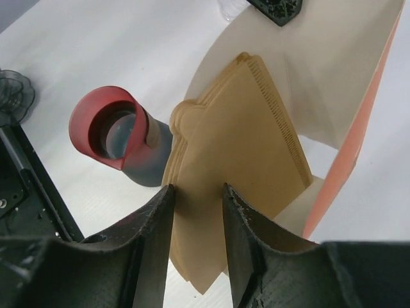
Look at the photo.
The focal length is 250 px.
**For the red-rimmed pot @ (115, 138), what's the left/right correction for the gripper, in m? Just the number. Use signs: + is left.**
0.098

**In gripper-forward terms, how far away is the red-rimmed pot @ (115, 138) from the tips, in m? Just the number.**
0.119

